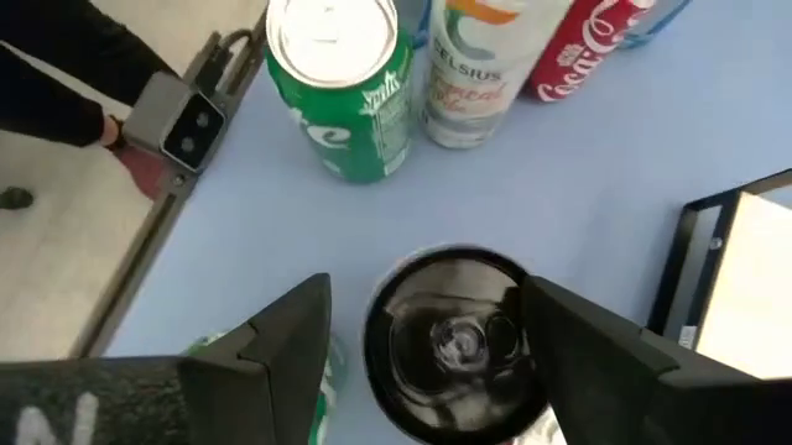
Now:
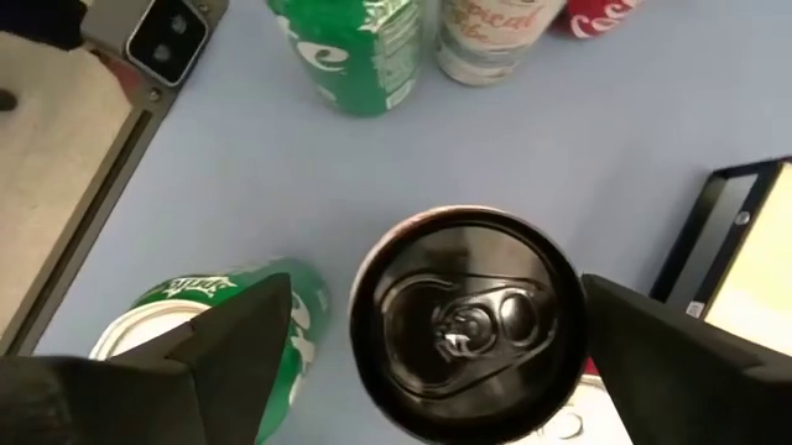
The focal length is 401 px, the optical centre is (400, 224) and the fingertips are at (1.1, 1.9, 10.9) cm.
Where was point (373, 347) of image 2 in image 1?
[382, 364]
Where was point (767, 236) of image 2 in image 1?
[740, 259]
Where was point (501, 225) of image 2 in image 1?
[484, 258]
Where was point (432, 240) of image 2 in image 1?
[428, 271]
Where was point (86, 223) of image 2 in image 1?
[123, 288]
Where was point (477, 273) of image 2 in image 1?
[466, 297]
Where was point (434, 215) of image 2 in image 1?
[430, 251]
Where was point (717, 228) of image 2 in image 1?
[696, 254]
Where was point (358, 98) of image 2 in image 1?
[360, 168]
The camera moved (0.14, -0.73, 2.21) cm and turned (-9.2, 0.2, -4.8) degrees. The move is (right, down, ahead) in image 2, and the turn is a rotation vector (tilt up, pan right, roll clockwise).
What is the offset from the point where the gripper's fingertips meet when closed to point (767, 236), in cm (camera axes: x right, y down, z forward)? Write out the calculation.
Same point in image 1: (740, 259)
Lens distortion: small
Without the rotation = (740, 259) rotated by (9.2, -0.2, 4.8) degrees = (734, 223)
Parallax in x = 734 − 767 = -33 px
Pixels from centre = 734 − 400 = 334 px
Depth = (focal length × move right − pixels from centre × move ahead) / parallax = (401 × 0.14 − 334 × 2.21) / (-33) = (56.14 − 738.14) / (-33) = -682 / (-33) = 20.7 cm
Right of the camera ≈ 19.2 cm
Down from the camera ≈ 0.6 cm
Offset = (right, down, depth) − fingertips = (19.2, 0.6, 20.7) − (1.1, 1.9, 10.9) = (18.1, -1.3, 9.8) cm
Is that point where the fingertips would close? no
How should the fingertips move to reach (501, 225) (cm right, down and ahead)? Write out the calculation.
Same point in image 1: (484, 258)
Lens distortion: small
Without the rotation = (484, 258) rotated by (9.2, -0.2, 4.8) degrees = (482, 200)
Parallax in y = 200 − 225 = -25 px
Pixels from centre = 200 − 224 = -24 px
Depth = (focal length × move down − pixels from centre × move ahead) / parallax = (401 × (-0.73) − (-24) × 2.21) / (-25) = (-292.73 − (-53.04)) / (-25) = -239.69 / (-25) = 9.6 cm
Right of the camera = (x − centre x) × depth / focal length = (501 − 400) × 9.6 / 401 = 2.4 cm
Down from the camera = (y − centre y) × depth / focal length = (225 − 224) × 9.6 / 401 = 0.0 cm
Offset = (right, down, depth) − fingertips = (2.4, 0.0, 9.6) − (1.1, 1.9, 10.9) = (1.3, -1.9, -1.3) cm
Is that point where the fingertips would close? no
